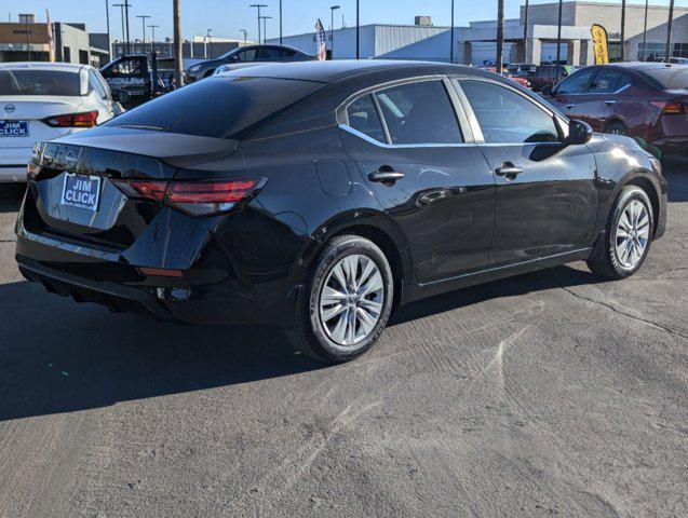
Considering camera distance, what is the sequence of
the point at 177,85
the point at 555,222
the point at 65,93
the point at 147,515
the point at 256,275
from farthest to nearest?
the point at 177,85 > the point at 65,93 > the point at 555,222 > the point at 256,275 > the point at 147,515

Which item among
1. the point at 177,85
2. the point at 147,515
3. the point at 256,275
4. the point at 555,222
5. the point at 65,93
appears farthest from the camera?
the point at 177,85

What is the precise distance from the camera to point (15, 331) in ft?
17.4

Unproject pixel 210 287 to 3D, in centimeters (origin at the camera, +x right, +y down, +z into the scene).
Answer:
(-65, 14, 426)

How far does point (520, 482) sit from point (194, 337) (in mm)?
2437

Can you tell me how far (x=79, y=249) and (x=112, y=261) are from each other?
0.93 ft

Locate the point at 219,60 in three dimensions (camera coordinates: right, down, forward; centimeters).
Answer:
(-369, -589, 2611)

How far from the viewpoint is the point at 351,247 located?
184 inches

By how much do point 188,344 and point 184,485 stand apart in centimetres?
178

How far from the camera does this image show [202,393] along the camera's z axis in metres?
4.40

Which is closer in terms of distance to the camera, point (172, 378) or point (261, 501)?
point (261, 501)

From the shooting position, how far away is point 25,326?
5418mm

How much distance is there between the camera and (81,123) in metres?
9.47

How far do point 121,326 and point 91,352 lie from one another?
1.61ft

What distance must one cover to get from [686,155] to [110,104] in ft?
27.2

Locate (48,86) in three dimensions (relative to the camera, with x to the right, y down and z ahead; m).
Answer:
(-3.42, -1.99, 10.14)

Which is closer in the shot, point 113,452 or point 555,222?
point 113,452

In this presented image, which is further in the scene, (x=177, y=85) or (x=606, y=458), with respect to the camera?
(x=177, y=85)

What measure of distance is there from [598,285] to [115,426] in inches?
156

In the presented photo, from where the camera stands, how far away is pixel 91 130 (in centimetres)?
505

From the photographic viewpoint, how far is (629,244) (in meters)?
6.68

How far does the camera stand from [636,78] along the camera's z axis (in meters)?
13.5

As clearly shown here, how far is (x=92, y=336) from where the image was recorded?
17.3 feet
